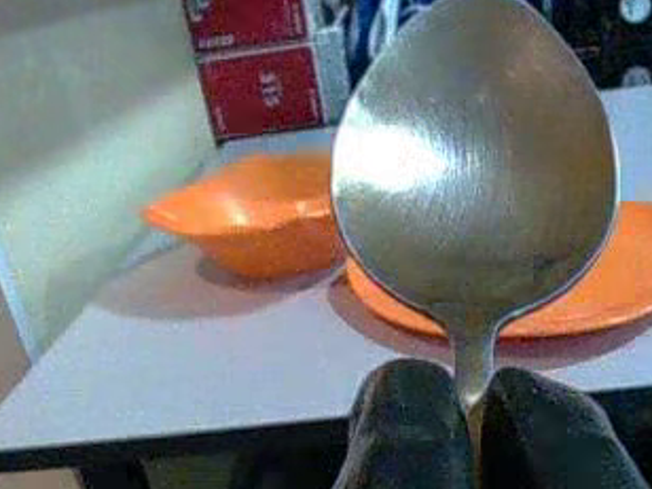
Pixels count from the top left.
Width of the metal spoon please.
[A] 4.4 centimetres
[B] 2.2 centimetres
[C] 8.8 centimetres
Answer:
A
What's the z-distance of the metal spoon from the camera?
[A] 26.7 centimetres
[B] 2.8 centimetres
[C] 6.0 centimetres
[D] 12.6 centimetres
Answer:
D
